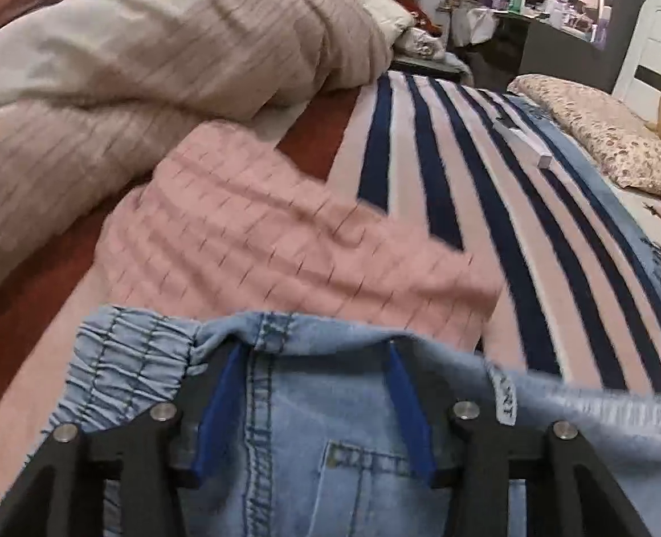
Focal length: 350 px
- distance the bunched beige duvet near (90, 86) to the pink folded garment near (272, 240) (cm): 24.0
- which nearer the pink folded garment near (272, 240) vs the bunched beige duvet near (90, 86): pink folded garment
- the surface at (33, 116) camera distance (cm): 18.6
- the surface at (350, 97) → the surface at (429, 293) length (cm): 52.1
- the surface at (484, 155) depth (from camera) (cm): 46.8
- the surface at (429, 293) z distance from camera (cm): 18.5
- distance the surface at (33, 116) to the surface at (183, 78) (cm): 15.8
